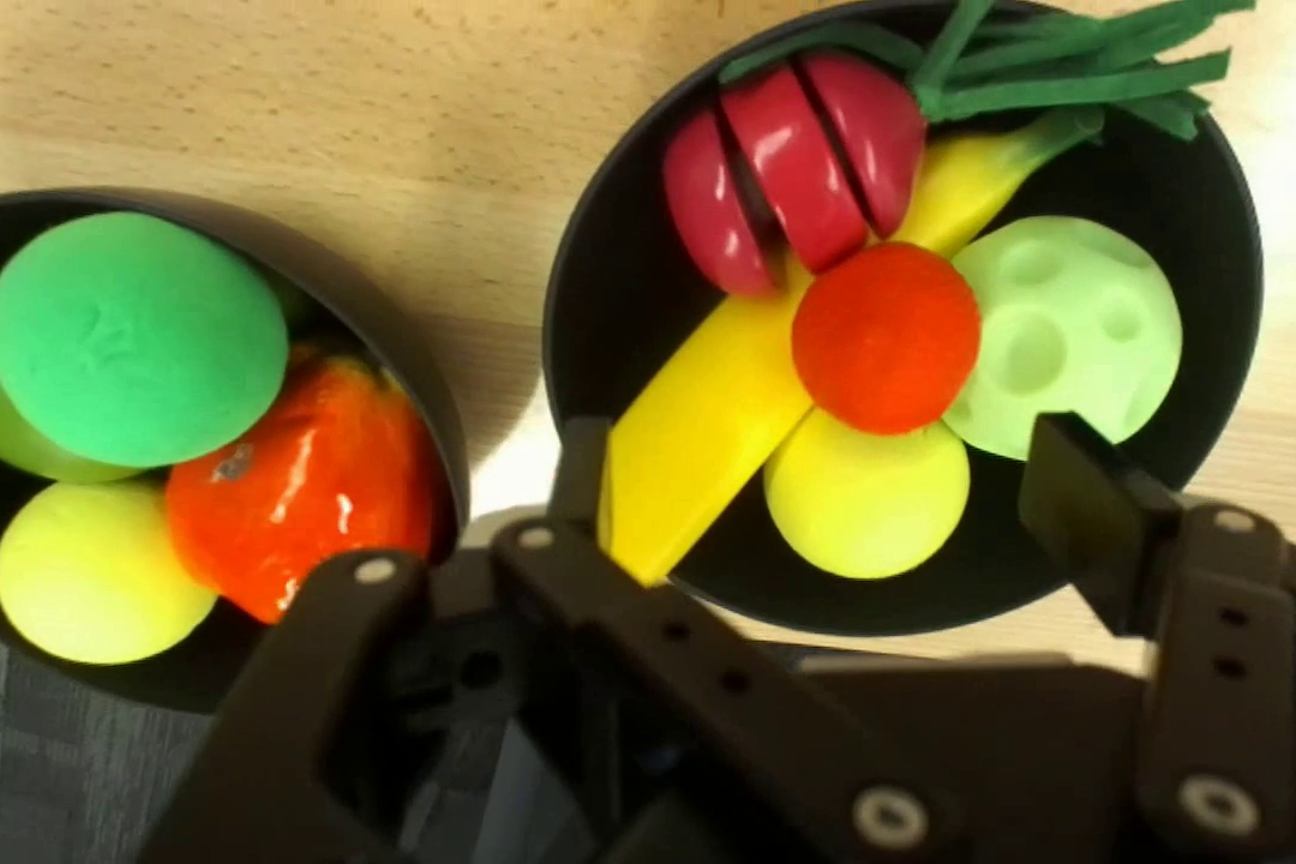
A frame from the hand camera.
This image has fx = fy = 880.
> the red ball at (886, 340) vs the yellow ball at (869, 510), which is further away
the yellow ball
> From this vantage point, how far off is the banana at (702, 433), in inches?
9.1 in
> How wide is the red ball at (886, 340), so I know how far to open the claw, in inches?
1.7 in
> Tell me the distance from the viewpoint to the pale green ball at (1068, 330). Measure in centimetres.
21.8 cm
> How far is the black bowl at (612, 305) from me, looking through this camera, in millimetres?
244 mm
